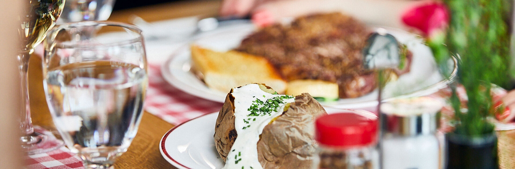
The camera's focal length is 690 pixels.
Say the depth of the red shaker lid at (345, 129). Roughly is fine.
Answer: about 16 inches
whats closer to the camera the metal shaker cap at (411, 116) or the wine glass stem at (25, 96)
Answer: the metal shaker cap
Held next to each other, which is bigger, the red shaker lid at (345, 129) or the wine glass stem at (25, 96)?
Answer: the wine glass stem
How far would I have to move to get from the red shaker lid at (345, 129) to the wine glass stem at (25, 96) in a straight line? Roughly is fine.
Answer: about 12 inches
